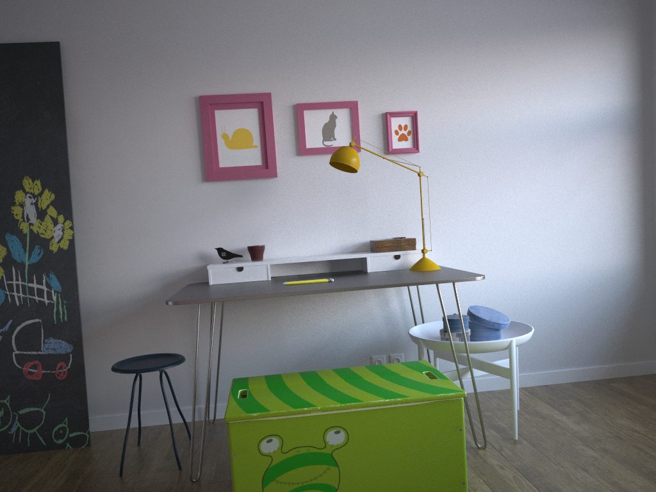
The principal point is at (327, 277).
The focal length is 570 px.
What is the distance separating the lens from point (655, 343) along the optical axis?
3362 mm

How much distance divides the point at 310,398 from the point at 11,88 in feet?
7.16

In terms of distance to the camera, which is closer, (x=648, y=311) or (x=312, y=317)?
(x=312, y=317)

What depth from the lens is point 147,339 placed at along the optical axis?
9.94ft

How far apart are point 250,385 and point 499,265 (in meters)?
1.71

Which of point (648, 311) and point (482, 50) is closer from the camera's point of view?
point (482, 50)

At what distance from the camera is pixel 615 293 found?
331cm

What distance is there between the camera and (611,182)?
325cm

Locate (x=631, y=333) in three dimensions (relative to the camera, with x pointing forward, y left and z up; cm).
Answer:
(334, -179, -33)

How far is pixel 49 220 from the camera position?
281 centimetres

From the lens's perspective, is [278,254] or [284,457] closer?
[284,457]

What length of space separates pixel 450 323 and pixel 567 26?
1.85 metres

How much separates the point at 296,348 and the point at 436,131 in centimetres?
142

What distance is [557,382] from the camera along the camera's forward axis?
3.30 metres

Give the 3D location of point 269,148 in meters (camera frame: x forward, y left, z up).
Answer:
(2.99, 0.31, 0.68)

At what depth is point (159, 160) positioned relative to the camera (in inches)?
117

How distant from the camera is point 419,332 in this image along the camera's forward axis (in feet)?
9.61

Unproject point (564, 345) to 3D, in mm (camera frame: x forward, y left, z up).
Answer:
(3298, -1376, -398)

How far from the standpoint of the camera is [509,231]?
3203mm

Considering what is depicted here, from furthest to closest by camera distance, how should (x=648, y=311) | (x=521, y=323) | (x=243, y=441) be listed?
1. (x=648, y=311)
2. (x=521, y=323)
3. (x=243, y=441)

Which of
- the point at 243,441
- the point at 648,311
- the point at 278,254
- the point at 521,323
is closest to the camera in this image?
the point at 243,441

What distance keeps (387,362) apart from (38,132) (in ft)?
7.11

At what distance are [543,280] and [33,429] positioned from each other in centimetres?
282
